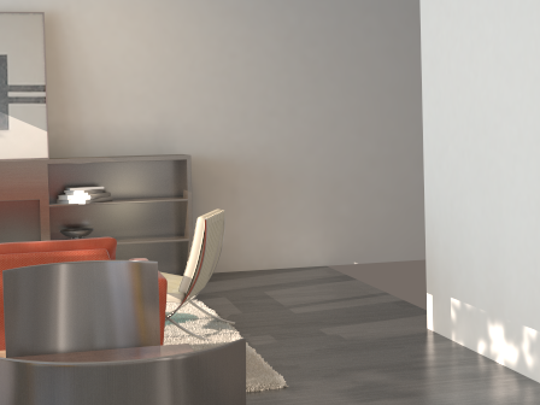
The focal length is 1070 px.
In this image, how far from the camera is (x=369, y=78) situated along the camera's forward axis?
10.7m

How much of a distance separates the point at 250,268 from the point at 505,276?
189 inches

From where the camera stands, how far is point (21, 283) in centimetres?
342

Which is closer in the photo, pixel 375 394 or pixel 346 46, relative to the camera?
pixel 375 394

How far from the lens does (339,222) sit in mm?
10702

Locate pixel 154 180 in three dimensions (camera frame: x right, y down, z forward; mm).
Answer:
(-1074, -213, 10129)

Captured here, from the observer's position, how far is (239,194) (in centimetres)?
1046

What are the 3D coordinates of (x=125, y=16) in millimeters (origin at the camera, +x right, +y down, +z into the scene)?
(-1353, -1758, 10127)

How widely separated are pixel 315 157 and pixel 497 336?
4.72m

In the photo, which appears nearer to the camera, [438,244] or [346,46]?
[438,244]

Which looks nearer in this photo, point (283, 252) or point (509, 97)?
point (509, 97)

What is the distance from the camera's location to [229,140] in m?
10.4

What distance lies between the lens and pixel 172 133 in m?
10.3

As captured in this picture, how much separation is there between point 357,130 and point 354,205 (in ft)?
2.47

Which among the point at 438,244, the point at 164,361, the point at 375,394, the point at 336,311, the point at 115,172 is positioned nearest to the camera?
the point at 164,361

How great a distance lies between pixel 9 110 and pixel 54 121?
0.50 meters

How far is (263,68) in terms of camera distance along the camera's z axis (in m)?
10.4

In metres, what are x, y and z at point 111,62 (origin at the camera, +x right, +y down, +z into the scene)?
(-1.48, -1.32, 10.13)

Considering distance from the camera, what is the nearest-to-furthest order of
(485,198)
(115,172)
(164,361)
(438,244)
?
(164,361) → (485,198) → (438,244) → (115,172)

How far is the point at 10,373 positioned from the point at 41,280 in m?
1.45

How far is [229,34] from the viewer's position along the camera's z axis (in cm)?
1035

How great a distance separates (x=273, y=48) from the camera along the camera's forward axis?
10447 millimetres

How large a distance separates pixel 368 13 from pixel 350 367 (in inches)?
209
